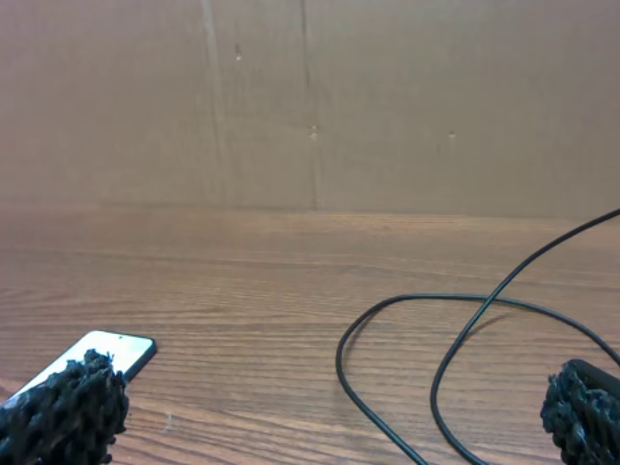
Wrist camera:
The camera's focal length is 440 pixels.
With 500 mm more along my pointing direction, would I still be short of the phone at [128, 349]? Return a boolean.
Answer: False
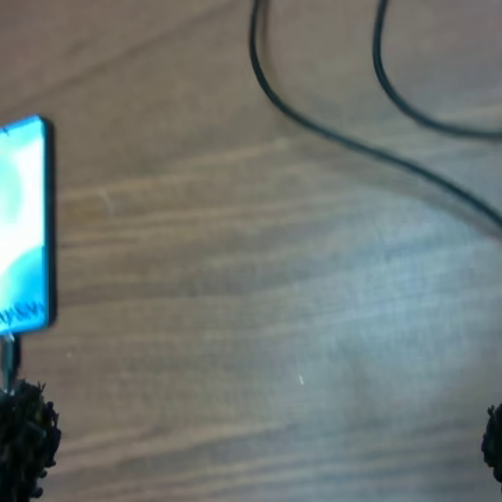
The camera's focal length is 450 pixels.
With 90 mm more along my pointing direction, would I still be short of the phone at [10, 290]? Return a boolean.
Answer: True
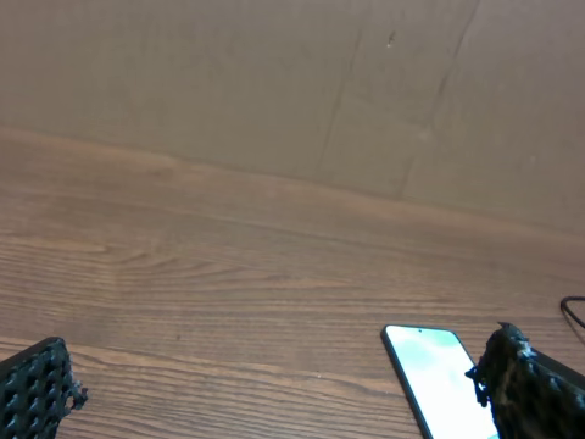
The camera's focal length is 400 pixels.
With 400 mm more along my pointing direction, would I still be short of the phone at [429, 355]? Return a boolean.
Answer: False
